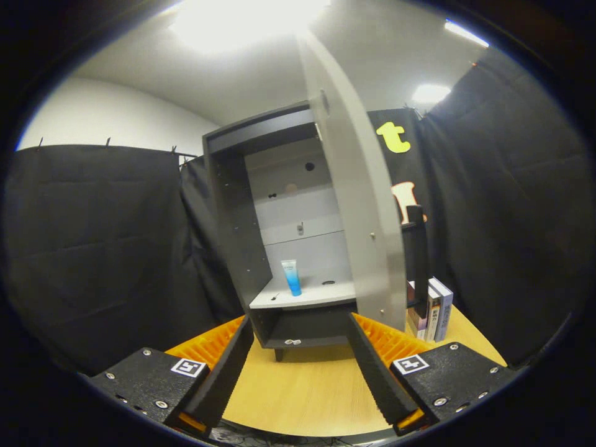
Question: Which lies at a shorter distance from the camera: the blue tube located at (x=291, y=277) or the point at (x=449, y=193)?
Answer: The blue tube located at (x=291, y=277) is closer to the camera.

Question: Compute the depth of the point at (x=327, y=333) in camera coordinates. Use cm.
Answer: It's about 59 centimeters away.

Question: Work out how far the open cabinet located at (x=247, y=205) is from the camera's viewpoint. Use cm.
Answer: The open cabinet located at (x=247, y=205) sits about 78 centimeters away.

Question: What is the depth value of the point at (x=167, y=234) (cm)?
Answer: 107 centimeters from the camera.

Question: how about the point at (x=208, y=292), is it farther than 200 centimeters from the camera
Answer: No.

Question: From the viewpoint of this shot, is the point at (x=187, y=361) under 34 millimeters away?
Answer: No.

